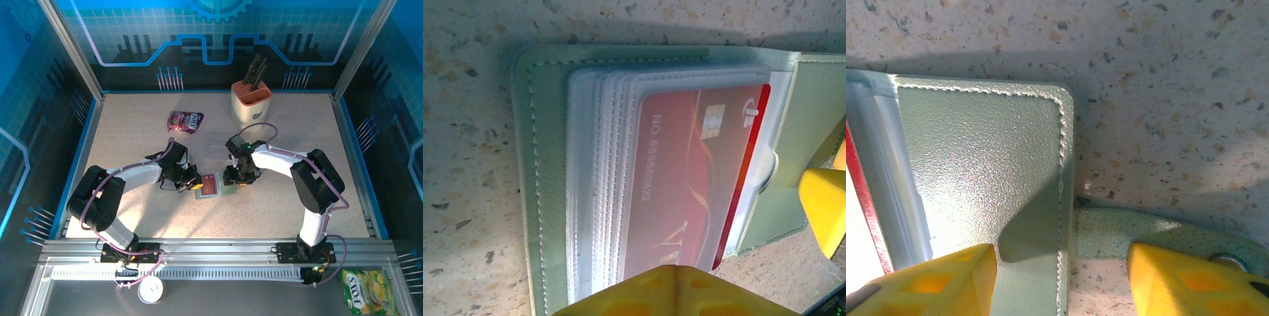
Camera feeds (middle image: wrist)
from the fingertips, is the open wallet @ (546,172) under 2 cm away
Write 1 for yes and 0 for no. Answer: 0
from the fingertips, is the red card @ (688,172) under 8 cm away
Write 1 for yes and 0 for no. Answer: 1
